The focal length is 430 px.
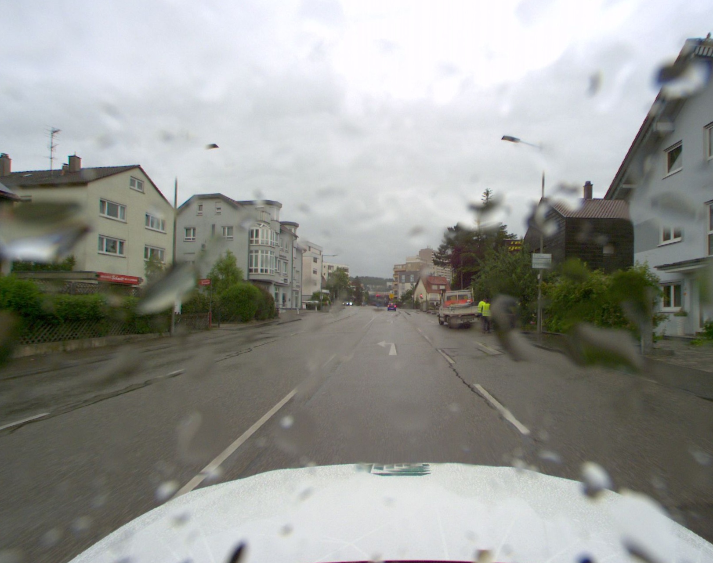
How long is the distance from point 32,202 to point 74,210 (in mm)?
3592

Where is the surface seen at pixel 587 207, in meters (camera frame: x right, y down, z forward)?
(16.37, -5.19, 29.21)

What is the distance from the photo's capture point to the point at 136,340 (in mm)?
17661

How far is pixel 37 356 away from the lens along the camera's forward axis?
12714 mm

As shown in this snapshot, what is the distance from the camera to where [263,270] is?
4569 centimetres

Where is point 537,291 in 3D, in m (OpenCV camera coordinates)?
(10.11, 0.57, 23.02)

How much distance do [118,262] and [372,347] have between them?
27.0m

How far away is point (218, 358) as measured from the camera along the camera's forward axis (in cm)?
1245

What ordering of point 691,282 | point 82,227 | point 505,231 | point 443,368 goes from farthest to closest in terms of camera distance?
1. point 505,231
2. point 82,227
3. point 691,282
4. point 443,368

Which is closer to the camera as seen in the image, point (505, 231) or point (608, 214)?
point (608, 214)

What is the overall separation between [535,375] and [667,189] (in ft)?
47.0

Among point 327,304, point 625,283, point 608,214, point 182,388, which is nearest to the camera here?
point 182,388

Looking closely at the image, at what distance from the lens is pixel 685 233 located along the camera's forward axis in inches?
637

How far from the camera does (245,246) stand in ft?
150

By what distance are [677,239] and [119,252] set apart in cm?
3620

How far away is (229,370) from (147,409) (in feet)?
12.2

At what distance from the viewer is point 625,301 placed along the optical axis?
37.2ft

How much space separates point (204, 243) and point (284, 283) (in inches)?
428

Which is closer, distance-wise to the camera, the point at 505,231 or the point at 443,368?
the point at 443,368

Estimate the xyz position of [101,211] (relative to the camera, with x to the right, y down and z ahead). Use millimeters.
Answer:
(-20603, -5490, 36759)

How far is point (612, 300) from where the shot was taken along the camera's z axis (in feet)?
39.7

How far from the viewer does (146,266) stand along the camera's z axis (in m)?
36.7

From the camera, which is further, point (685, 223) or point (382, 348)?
point (685, 223)
